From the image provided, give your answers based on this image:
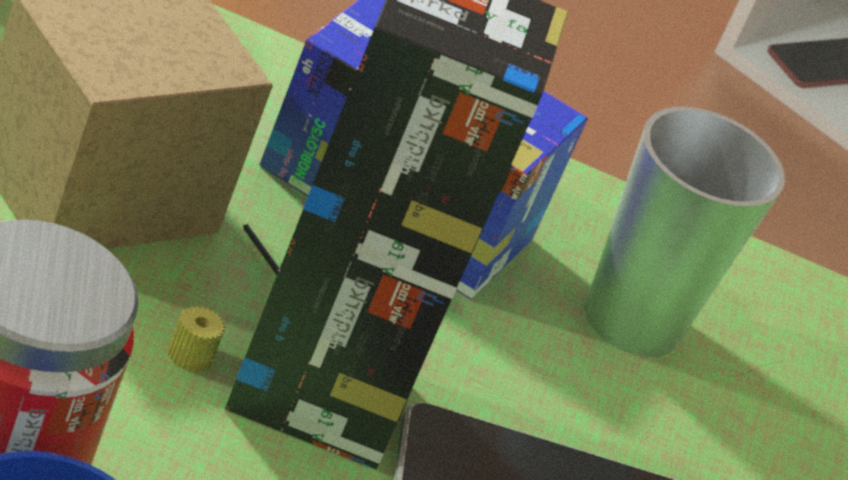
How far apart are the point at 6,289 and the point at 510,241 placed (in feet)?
1.232

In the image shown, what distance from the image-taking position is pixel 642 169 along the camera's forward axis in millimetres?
1380

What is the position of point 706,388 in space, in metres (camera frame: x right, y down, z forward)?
(0.136, 0.072, 1.431)

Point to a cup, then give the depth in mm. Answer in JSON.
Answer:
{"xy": [679, 226], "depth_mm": 1375}

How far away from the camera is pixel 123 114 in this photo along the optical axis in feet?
4.284

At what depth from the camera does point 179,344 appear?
131.4 cm

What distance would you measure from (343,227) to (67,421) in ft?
0.563

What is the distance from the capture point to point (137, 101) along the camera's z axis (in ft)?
4.280

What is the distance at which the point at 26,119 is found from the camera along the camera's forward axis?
4.398 feet

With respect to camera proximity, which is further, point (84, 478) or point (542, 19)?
point (542, 19)

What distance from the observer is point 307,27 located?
317.8cm

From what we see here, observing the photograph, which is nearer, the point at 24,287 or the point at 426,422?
the point at 24,287

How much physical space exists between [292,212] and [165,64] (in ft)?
0.431

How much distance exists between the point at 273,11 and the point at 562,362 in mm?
1810

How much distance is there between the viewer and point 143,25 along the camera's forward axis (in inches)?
53.01

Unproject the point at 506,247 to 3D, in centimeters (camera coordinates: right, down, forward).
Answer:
(4.0, 0.4, 142.8)

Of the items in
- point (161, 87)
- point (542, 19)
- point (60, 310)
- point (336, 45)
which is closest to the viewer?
point (60, 310)

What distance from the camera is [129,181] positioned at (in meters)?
1.339
